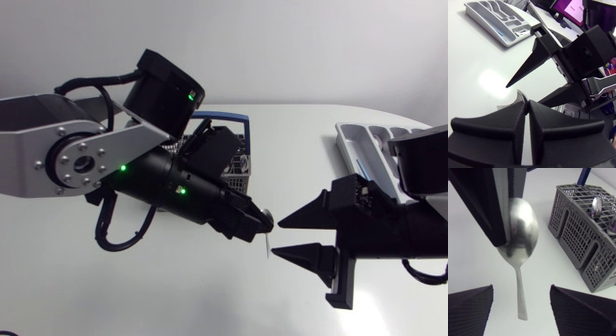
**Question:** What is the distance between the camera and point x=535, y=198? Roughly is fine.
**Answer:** approx. 20 inches

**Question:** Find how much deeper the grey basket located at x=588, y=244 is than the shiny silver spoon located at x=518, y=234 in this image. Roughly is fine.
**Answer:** approx. 8 inches

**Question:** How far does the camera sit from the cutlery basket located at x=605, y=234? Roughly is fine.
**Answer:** approx. 10 inches

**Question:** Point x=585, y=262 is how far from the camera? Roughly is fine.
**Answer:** approx. 12 inches

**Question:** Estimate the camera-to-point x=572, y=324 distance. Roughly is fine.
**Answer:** approx. 3 inches

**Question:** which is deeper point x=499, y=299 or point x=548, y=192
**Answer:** point x=548, y=192

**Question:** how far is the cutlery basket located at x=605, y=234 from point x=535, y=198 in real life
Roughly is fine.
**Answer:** approx. 13 inches

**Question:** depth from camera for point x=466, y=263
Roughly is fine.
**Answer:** approx. 12 inches

